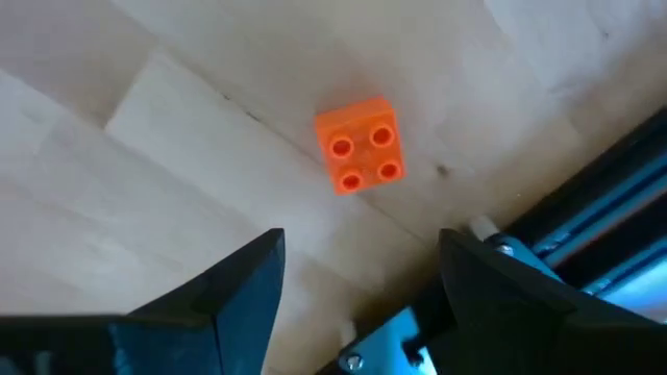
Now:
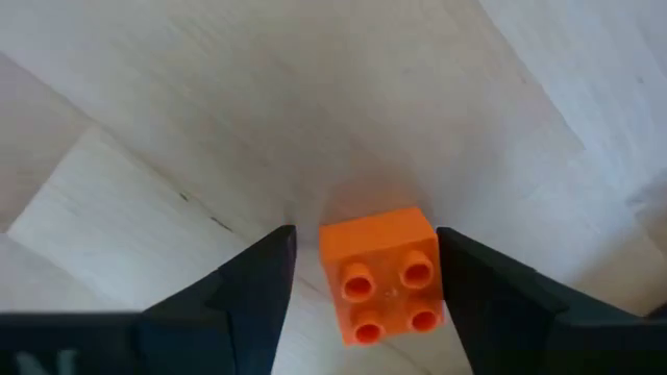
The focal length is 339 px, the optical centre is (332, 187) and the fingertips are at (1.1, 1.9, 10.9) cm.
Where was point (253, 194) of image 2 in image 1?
[273, 93]
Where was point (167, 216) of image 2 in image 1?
[214, 112]
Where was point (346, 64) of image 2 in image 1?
out of view
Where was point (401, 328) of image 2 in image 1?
[374, 178]
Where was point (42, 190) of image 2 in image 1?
[126, 97]
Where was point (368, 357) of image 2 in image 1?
[359, 219]
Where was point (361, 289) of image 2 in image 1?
[343, 149]
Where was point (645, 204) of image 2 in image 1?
[565, 92]
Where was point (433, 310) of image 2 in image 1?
[394, 163]
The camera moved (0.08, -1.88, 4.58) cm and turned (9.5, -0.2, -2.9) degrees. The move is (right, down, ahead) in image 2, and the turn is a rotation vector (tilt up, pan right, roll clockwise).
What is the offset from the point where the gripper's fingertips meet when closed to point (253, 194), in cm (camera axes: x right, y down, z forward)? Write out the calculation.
In image 1: (273, 93)
Lens distortion: small
Corrected for the turn = (273, 93) rotated by (-9.5, 0.2, 2.9) degrees = (279, 149)
Shift in y = 149 - 194 = -45 px
Pixels from centre = 149 - 187 = -38 px
Depth = (focal length * move down - pixels from centre * move ahead) / shift = (339 * (-1.88) - (-38) * 4.58) / (-45) = (-637.32 - (-174.04)) / (-45) = -463.28 / (-45) = 10.3 cm
Right of the camera = (x - centre x) * depth / focal length = (253 - 332) * 10.3 / 339 = -2.4 cm
Down from the camera = (y - centre y) * depth / focal length = (194 - 187) * 10.3 / 339 = 0.2 cm
Offset = (right, down, depth) - fingertips = (-2.4, 0.2, 10.3) - (1.1, 1.9, 10.9) = (-3.5, -1.7, -0.6) cm
Between the fingers? maybe
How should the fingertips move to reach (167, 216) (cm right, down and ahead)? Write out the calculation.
In image 1: (214, 112)
Lens distortion: small
Corrected for the turn = (214, 112) rotated by (-9.5, 0.2, 2.9) degrees = (221, 164)
Shift in x = 221 - 167 = 54 px
Pixels from centre = 221 - 332 = -111 px
Depth = (focal length * move right - pixels from centre * move ahead) / shift = (339 * 0.08 - (-111) * 4.58) / 54 = (27.12 - (-508.38)) / 54 = 535.5 / 54 = 9.9 cm
Right of the camera = (x - centre x) * depth / focal length = (167 - 332) * 9.9 / 339 = -4.8 cm
Down from the camera = (y - centre y) * depth / focal length = (216 - 187) * 9.9 / 339 = 0.8 cm
Offset = (right, down, depth) - fingertips = (-4.8, 0.8, 9.9) - (1.1, 1.9, 10.9) = (-5.9, -1.1, -1.0) cm
Between the fingers? no
